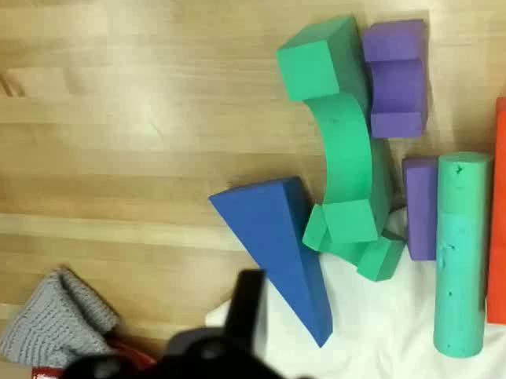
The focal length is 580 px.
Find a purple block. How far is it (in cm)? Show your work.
Location: (419, 169)
Endpoints: (419, 158), (419, 260)
Apparent size = 260 − 158 = 102 px
Physical size ≈ 8.1 cm
Depth = focal length × physical size / apparent size = 580 × 8.1 / 102 = 46.1 cm
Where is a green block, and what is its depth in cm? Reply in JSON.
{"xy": [322, 71], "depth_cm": 37.2}
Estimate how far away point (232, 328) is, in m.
0.124
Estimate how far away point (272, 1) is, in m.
0.436
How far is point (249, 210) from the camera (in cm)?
49.0
